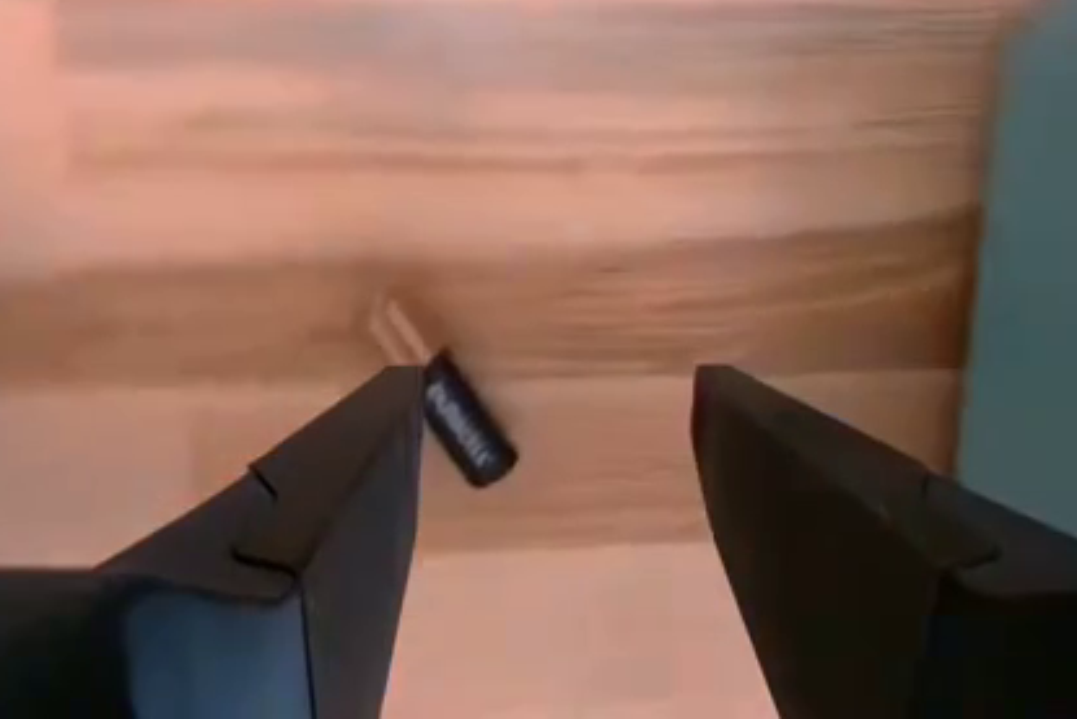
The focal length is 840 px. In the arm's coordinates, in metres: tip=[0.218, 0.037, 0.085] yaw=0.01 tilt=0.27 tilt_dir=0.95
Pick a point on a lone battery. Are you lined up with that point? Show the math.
Lone battery: at (452, 411)
Spot straight below the gripper: (457, 300)
Offset right in the image ≈ -0.003 m
Offset up in the image ≈ -0.022 m
Image right, in the arm's axes = (cos(yaw), sin(yaw)) = (cos(0.01), sin(0.01)) = (1.000, 0.010)
Image up, in the arm's axes = (-sin(yaw), cos(yaw)) = (-0.010, 1.000)
Move = offset right × image right + offset up × image up = -0.003 × (1.000, 0.010) + (-0.022) × (-0.010, 1.000) = (-0.003, -0.022) m
Goal = tip + move = (0.218, 0.037) + (-0.003, -0.022) = (0.215, 0.015) m
Distance to move = √((-0.003)² + (-0.022)²) = 0.022 m
Lined up (within 0.02 m)? 0.022 ≥ 0.02, so no
